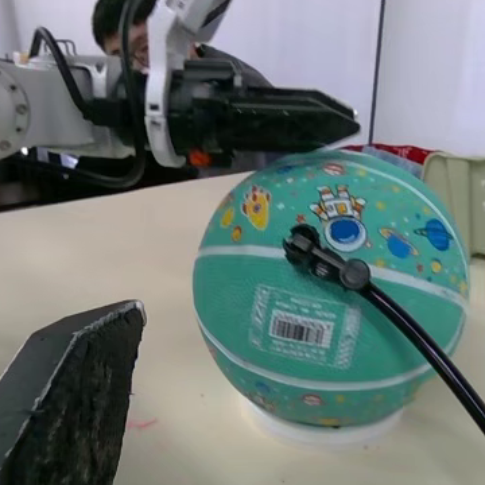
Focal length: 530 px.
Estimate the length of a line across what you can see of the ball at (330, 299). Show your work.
Physical size ≈ 15.6 cm
Endpoints: (330, 151), (330, 426)
Size in pixels = 426 − 151 = 275 px
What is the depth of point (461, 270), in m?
0.284
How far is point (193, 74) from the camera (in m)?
0.277
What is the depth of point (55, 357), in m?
0.069
